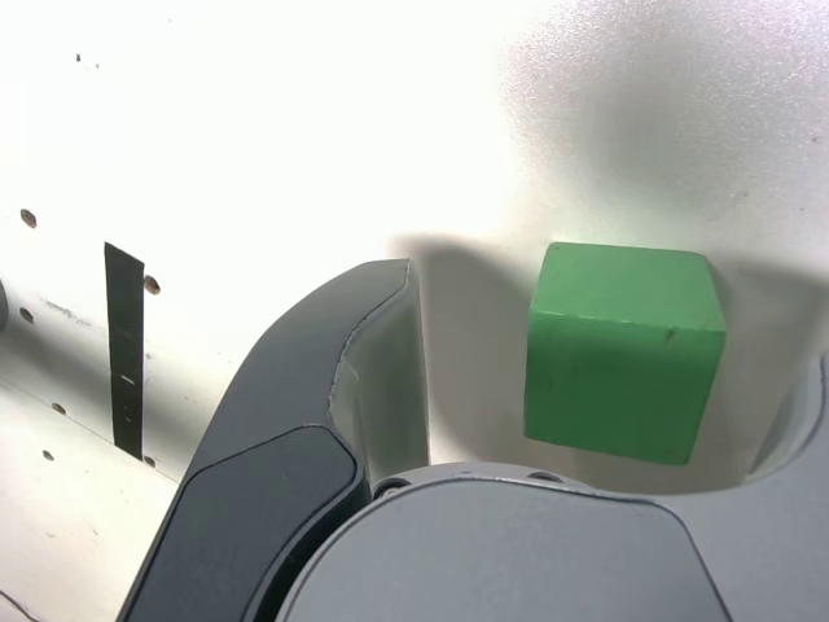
Q1. Does the small matte green cube near x=626, y=340 span less than 2.3 centimetres in width? True or false?
A1. False

Q2. With the black strip as the goal, is the required motion of the small matte green cube near x=626, y=340 to the left or to the right in the image?
A2. Left

Q3. If the robot picked up the small matte green cube near x=626, y=340 and set it down at the black strip, would the object move farther from the camera or closer to the camera?
A3. Farther

